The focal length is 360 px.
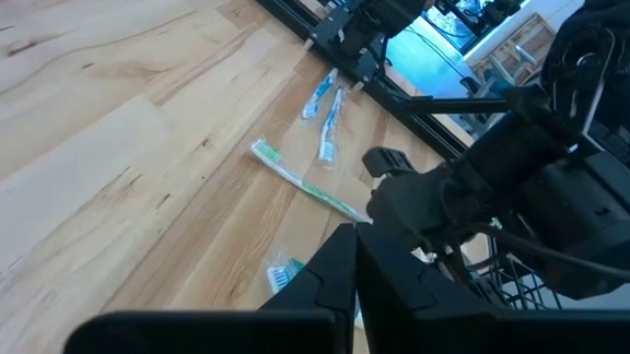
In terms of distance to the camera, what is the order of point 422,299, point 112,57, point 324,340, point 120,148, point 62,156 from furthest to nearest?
point 112,57
point 120,148
point 62,156
point 422,299
point 324,340

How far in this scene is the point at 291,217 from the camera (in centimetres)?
35.1

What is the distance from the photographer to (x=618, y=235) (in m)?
0.178

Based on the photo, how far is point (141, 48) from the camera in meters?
0.364

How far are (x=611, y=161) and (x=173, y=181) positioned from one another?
309 mm

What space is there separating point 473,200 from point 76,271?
27.0cm

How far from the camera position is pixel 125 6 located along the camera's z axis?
1.266 ft

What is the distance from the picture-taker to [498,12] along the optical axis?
5.982 feet

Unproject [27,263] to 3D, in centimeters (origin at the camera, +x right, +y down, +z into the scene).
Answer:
(-16.9, 5.1, 21.2)

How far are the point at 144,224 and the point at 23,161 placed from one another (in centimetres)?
8.8

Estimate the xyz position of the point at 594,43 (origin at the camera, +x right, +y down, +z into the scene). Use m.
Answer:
(0.172, -0.082, 0.210)

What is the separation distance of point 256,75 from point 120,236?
273 mm

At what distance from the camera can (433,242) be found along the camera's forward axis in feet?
0.839

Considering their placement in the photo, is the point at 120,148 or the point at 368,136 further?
the point at 368,136

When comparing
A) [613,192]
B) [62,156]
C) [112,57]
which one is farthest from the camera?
[112,57]

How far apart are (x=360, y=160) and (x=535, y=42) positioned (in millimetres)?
4360

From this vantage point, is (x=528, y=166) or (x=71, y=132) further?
(x=71, y=132)

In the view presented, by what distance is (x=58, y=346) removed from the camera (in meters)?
0.199

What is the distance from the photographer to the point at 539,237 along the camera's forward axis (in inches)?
8.29

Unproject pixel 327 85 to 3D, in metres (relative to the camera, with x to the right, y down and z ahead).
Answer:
(0.019, -0.138, 0.536)

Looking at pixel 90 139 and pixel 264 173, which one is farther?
pixel 264 173

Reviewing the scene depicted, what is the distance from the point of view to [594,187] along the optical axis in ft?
0.645

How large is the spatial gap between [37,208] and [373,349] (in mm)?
243
